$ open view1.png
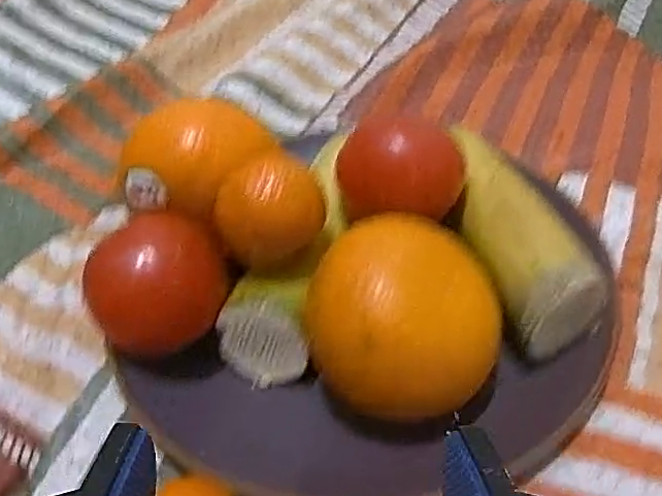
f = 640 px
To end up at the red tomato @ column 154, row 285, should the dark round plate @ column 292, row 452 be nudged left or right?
Left

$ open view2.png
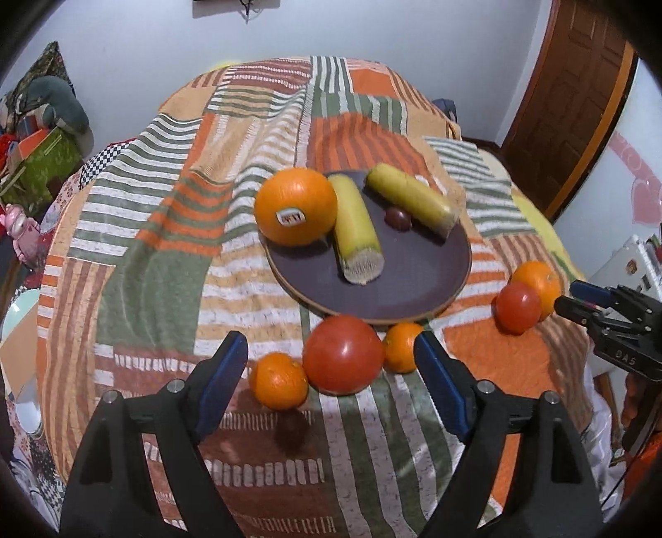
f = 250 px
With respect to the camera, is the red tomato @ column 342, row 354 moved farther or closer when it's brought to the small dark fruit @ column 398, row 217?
Farther

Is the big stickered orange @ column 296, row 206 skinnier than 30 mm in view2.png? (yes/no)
No

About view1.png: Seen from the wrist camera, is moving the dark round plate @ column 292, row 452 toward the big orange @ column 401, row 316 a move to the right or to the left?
Right

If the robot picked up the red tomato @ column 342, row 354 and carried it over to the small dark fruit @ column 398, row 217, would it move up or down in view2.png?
Up

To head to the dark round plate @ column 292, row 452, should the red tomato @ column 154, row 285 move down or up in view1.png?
Down

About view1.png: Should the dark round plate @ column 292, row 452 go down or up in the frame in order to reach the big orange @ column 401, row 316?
Up

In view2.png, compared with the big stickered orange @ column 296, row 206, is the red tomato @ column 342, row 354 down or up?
Down

